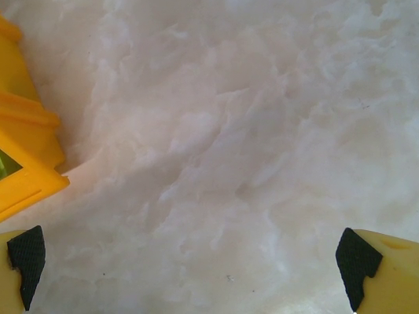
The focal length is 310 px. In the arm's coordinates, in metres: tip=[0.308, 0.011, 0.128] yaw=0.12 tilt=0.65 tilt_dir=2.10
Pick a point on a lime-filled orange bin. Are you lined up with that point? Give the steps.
Lime-filled orange bin: at (10, 114)
Going straight down, the gripper lands at: (238, 205)
Offset right in the image ~ -0.130 m
Offset up in the image ~ 0.057 m
Image right, in the arm's axes = (cos(yaw), sin(yaw)) = (cos(0.12), sin(0.12)) = (0.993, 0.120)
Image up, in the arm's axes = (-sin(yaw), cos(yaw)) = (-0.120, 0.993)
Move = offset right * image right + offset up * image up = -0.130 * (0.993, 0.120) + 0.057 * (-0.120, 0.993) = (-0.136, 0.041) m
New position = tip + move = (0.308, 0.011) + (-0.136, 0.041) = (0.172, 0.052) m
Distance to move = sqrt((-0.136)**2 + 0.041**2) = 0.142 m
Lined up (within 0.02 m)? 0.142 >= 0.02, so no
